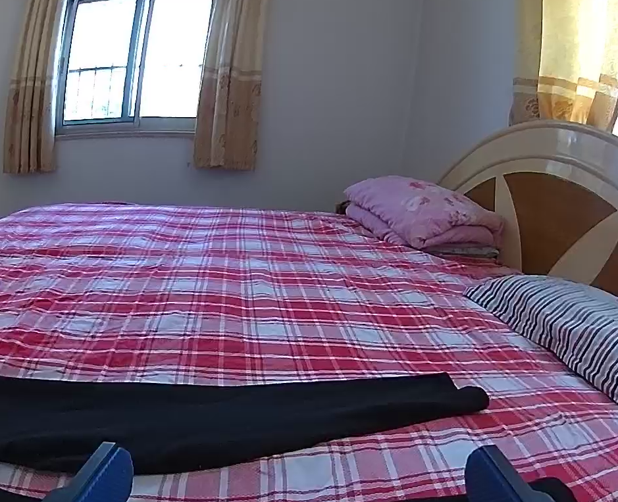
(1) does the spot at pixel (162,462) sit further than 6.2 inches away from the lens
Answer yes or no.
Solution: yes
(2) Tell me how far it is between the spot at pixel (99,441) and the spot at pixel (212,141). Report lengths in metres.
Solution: Just about 2.104 metres.
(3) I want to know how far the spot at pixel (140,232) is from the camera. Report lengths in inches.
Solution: 45.3 inches.
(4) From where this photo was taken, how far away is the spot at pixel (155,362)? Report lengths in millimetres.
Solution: It's 522 millimetres away.
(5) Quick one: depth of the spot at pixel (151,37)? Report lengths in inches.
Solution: I'd estimate 87.1 inches.
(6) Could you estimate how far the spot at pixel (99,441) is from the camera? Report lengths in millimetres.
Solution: Estimated at 334 millimetres.
